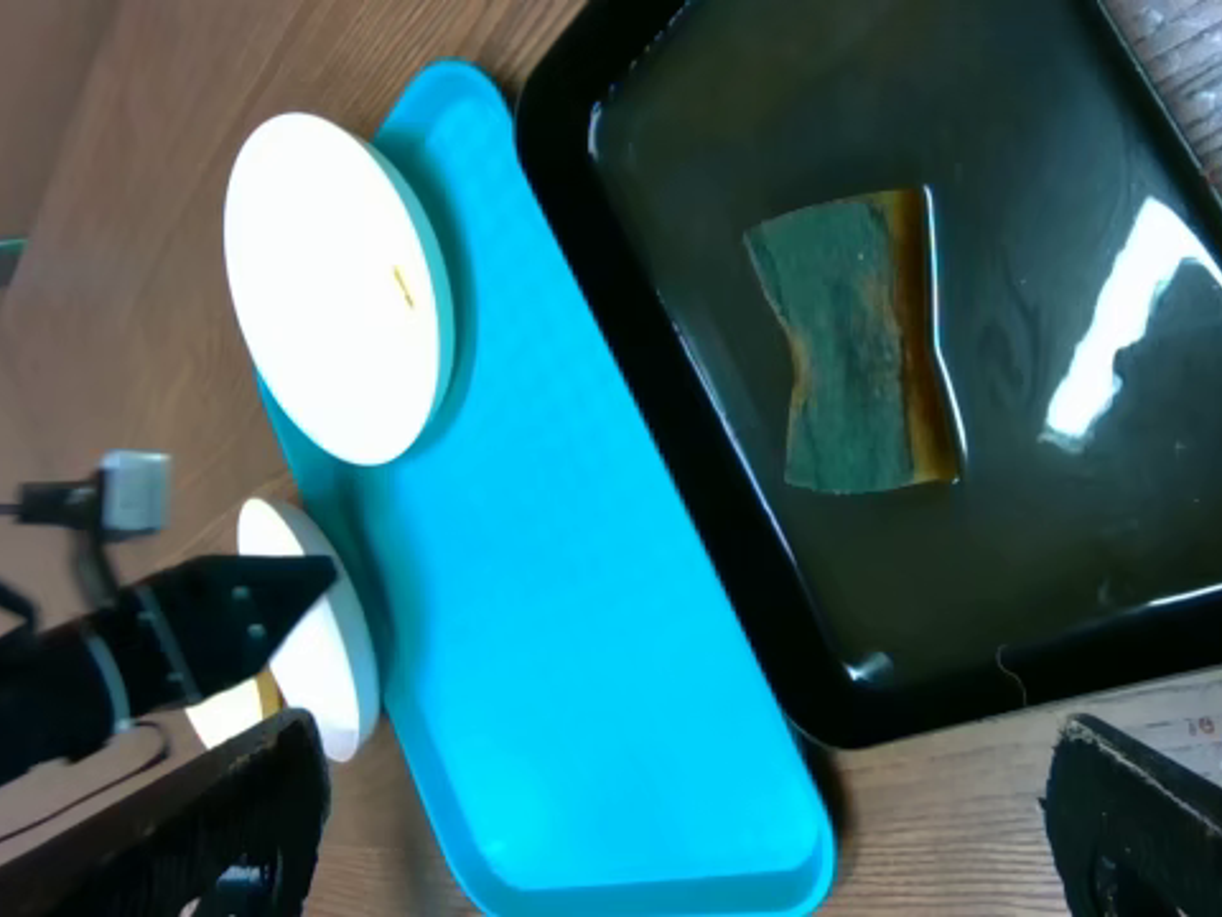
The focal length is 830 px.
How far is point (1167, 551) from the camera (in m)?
0.24
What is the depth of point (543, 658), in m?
0.43
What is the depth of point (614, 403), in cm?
36.6
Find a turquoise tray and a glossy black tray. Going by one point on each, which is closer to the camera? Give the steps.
Turquoise tray: at (614, 780), depth ≈ 41.5 cm
Glossy black tray: at (1167, 533), depth ≈ 23.6 cm
Depths: 23.6 < 41.5
Closer: glossy black tray
